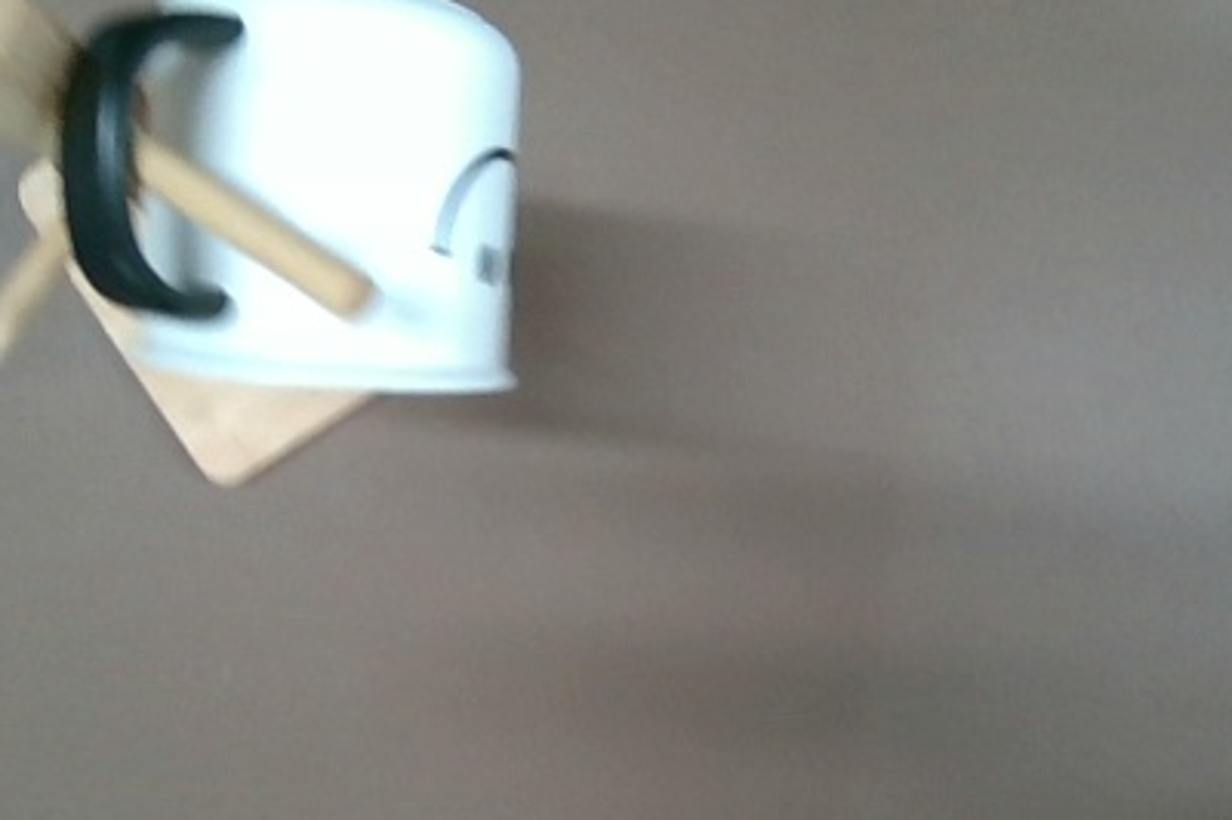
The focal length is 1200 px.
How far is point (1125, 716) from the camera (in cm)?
60.9
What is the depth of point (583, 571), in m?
0.572
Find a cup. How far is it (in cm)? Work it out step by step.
Pixel: (349, 103)
Opposite edges: (61, 173), (514, 183)
Apparent span = sqrt((514 - 61)^2 + (183 - 173)^2) = 453 px
Real span: about 9.3 cm
Depth = focal length * real span / apparent span = 1200 * 9.3 / 453 = 24.6 cm
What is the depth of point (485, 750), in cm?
57.6
